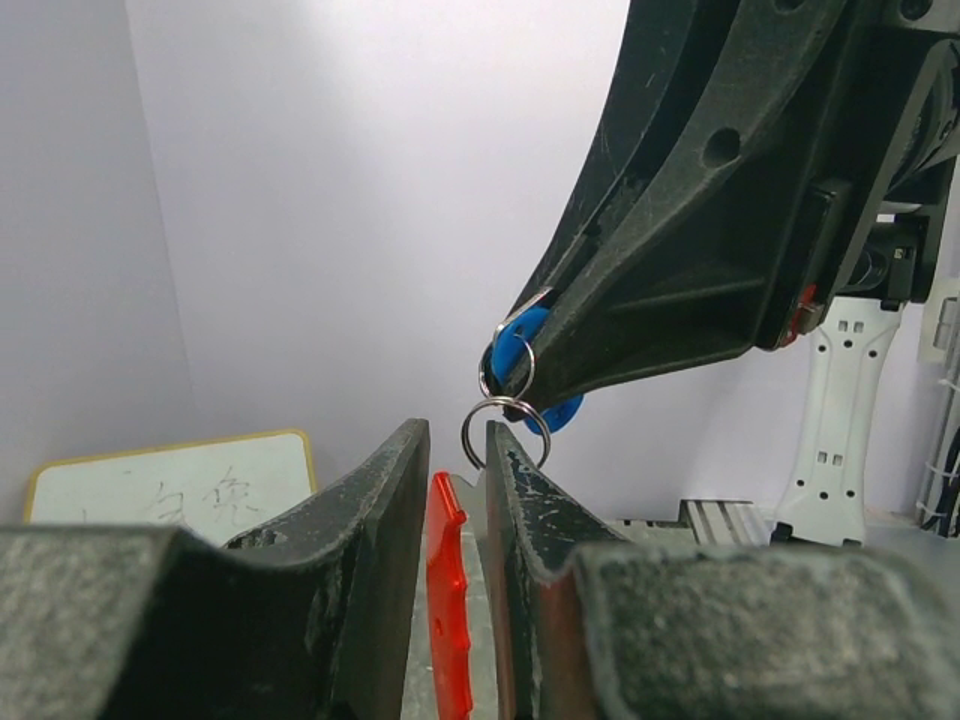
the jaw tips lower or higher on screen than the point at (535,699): higher
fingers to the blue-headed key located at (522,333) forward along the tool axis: 1.8 cm
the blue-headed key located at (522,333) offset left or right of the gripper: right 1.0 cm
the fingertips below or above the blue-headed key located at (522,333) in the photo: below
